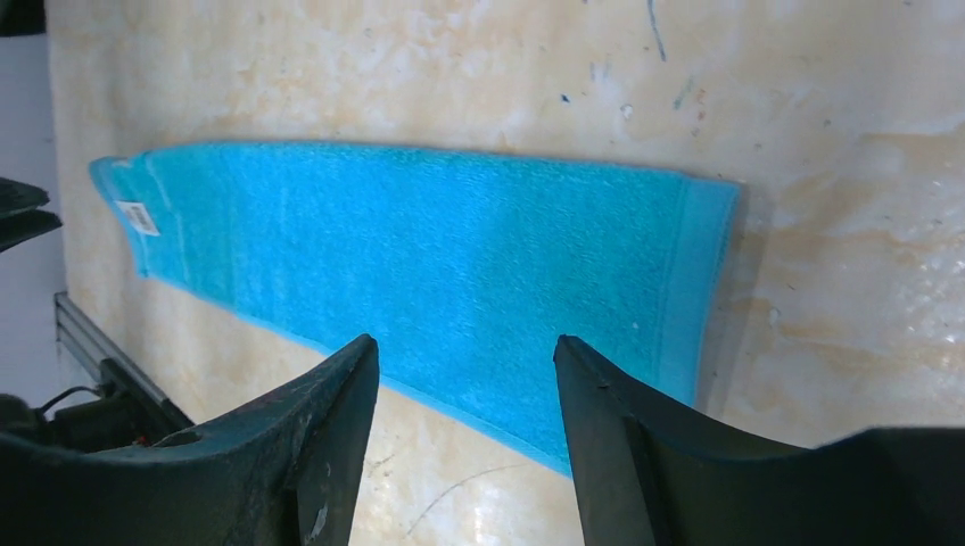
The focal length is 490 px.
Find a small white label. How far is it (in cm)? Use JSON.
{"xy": [135, 211], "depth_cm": 41.6}
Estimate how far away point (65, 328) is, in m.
0.677
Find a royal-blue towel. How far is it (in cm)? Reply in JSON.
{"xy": [467, 255], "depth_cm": 21.8}
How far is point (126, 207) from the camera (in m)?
0.421
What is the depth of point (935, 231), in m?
0.129
